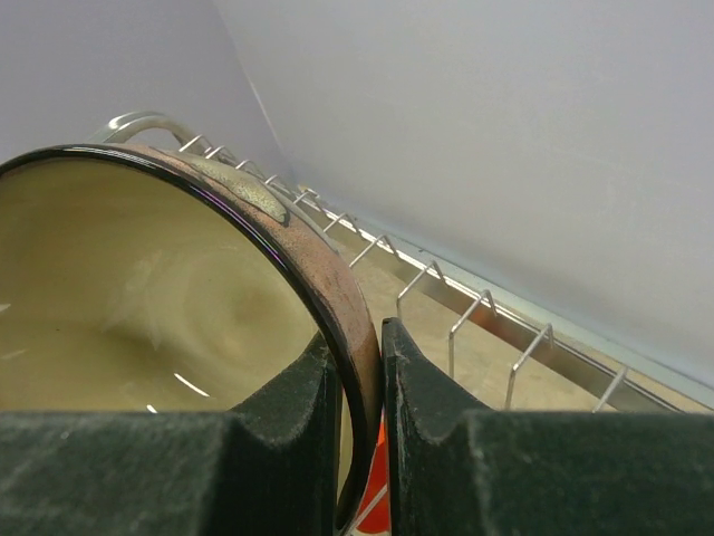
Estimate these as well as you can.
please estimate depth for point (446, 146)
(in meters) 0.554 m.
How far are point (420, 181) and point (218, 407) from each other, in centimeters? 49.9 cm.
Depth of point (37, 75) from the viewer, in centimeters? 55.7 cm.
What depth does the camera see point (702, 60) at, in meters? 0.319 m.
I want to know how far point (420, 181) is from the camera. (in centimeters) 63.7 cm.
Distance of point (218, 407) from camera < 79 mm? No.
